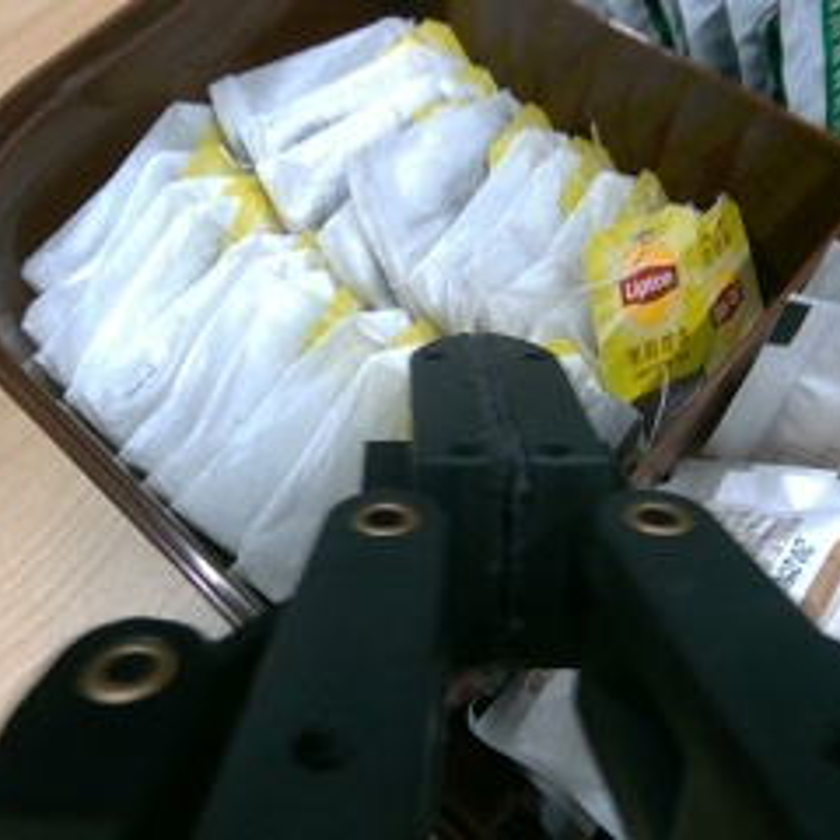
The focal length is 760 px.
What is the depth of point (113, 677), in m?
0.06
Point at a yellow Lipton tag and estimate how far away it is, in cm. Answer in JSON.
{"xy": [645, 264], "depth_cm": 13.9}
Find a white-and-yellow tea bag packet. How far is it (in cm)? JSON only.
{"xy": [176, 131], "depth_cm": 16.1}
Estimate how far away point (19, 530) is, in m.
0.17
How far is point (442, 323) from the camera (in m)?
0.15
